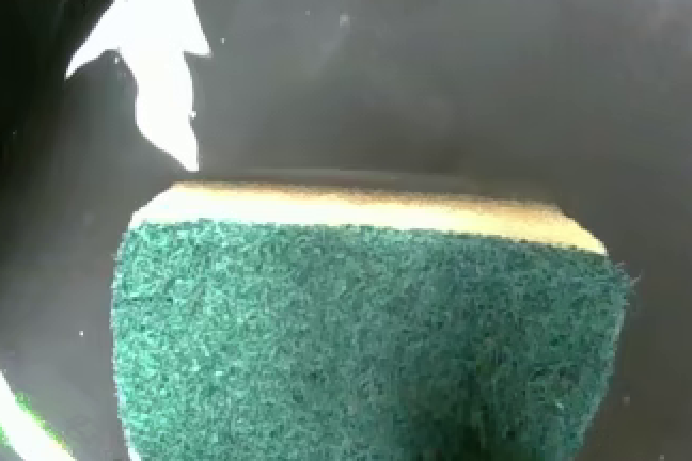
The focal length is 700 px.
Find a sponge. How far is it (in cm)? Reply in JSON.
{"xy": [366, 336], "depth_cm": 7.4}
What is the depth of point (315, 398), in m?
0.08
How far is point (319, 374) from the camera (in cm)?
7.6
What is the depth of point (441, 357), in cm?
7.4
